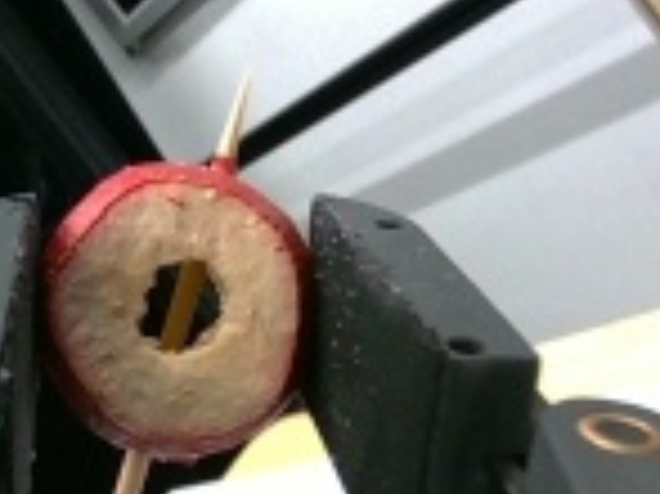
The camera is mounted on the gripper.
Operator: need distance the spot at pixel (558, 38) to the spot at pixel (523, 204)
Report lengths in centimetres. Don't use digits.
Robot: twenty-eight centimetres
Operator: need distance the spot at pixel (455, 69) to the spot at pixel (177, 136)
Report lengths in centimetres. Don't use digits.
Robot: fifty-four centimetres
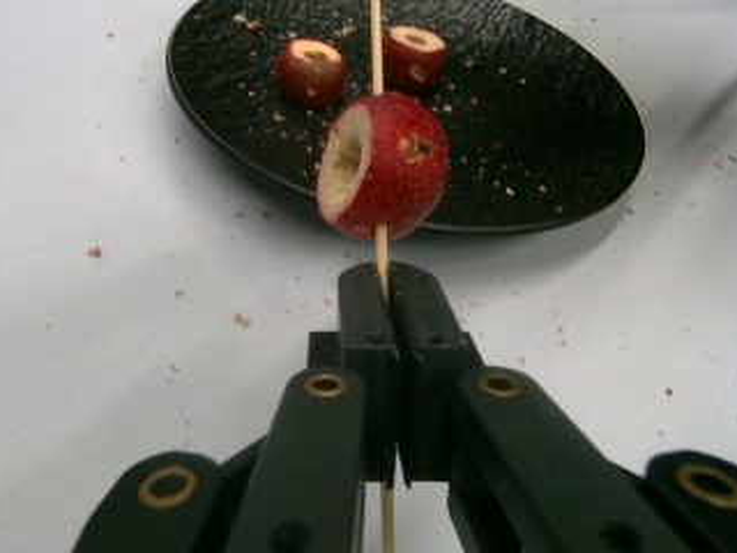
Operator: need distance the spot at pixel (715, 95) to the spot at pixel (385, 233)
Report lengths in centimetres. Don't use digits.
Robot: thirty-two centimetres
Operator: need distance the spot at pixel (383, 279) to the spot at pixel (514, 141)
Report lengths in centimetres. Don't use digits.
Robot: fifteen centimetres
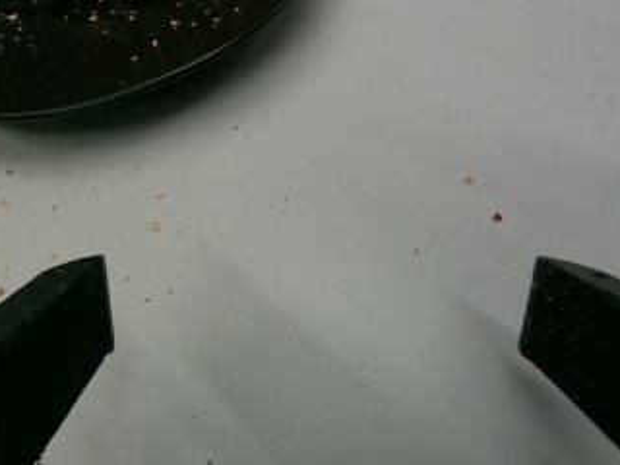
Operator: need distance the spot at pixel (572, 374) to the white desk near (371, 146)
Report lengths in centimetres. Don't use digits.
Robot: nine centimetres
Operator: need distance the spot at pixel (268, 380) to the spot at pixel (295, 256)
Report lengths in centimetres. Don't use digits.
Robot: four centimetres
